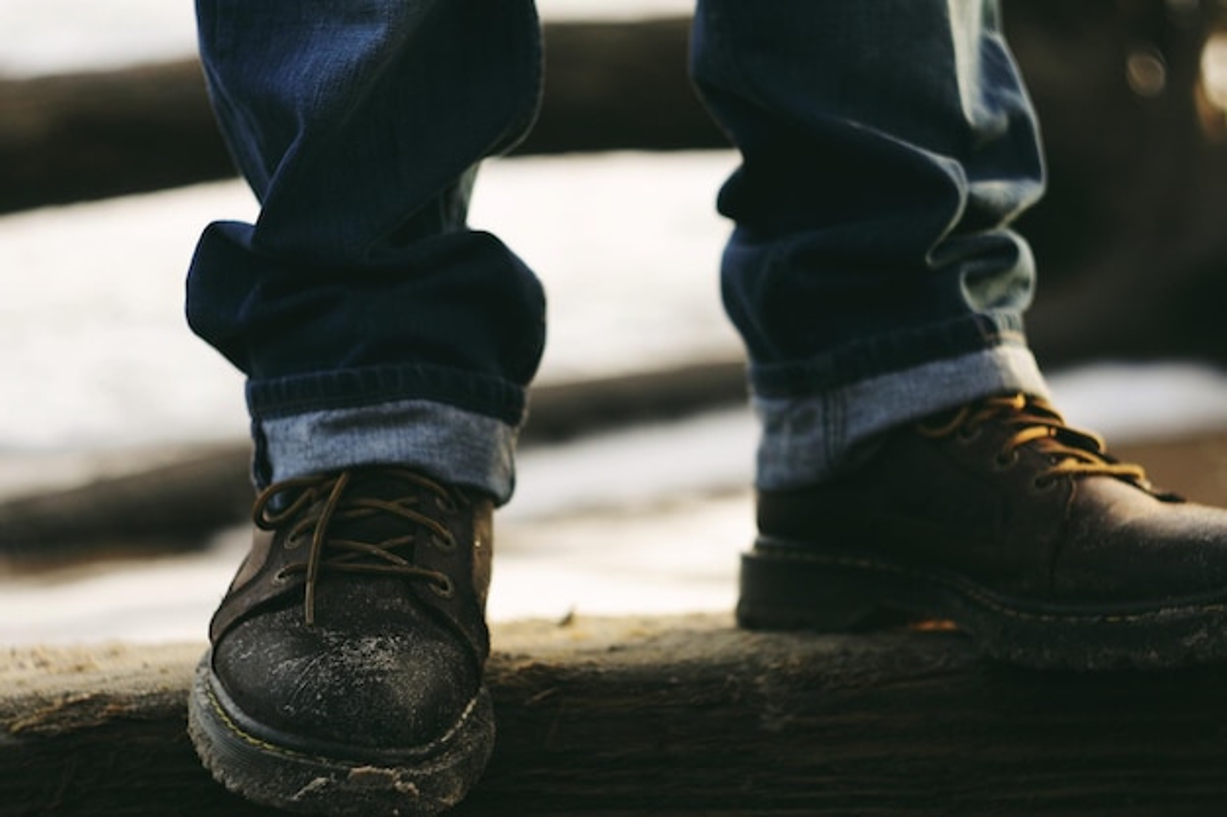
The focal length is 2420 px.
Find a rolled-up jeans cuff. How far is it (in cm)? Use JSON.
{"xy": [875, 412], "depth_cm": 133.2}
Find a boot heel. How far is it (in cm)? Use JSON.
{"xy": [810, 594], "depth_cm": 138.7}
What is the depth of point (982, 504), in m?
1.299
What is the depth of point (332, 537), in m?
1.223
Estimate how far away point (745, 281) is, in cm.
137.4
